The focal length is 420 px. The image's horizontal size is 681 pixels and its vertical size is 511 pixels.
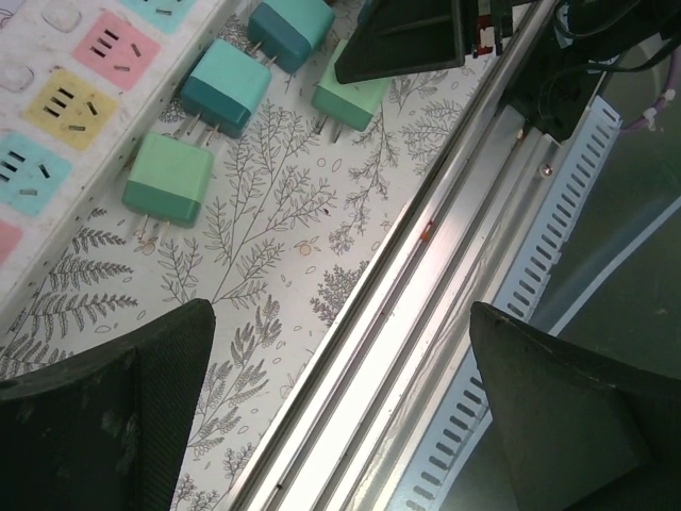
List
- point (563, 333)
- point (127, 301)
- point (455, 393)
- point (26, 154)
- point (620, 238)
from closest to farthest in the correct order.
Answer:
point (26, 154), point (127, 301), point (455, 393), point (563, 333), point (620, 238)

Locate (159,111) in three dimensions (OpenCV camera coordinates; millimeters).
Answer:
(-108, -88, 252)

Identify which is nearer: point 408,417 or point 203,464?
point 203,464

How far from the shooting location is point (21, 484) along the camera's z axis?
65 mm

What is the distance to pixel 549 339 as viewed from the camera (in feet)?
0.338

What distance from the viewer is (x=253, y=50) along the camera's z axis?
0.281 m

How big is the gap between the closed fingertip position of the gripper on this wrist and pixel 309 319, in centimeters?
13.9

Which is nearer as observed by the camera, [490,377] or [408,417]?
[490,377]

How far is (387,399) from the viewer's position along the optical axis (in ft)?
0.978

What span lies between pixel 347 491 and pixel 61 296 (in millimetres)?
222

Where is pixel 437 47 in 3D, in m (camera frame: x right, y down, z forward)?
(0.055, -0.113, 0.224)

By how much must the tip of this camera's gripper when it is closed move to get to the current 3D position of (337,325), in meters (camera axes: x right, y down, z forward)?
(0.000, 0.029, 0.141)

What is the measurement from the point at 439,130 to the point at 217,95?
0.169m

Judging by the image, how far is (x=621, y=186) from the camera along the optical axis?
378 mm

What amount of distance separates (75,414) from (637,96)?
0.493m

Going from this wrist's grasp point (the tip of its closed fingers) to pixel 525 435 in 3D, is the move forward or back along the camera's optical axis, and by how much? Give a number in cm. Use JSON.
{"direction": "back", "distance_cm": 4.7}

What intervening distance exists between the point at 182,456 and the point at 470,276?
0.256 metres

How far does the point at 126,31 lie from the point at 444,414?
0.325m

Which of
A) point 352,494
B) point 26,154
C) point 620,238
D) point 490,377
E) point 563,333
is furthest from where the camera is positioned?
point 620,238

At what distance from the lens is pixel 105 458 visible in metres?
0.083

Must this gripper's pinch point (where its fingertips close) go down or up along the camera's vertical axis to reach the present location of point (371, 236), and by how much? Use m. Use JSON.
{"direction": "up", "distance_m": 0.033}

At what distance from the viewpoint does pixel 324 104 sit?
27.4 centimetres

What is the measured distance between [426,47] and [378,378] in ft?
0.702

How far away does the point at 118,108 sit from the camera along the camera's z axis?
22.8 centimetres

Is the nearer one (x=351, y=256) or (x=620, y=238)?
(x=351, y=256)

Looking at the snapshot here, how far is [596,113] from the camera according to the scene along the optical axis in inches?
14.70

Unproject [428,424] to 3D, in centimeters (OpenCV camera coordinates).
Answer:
(6.8, 12.4, 30.6)
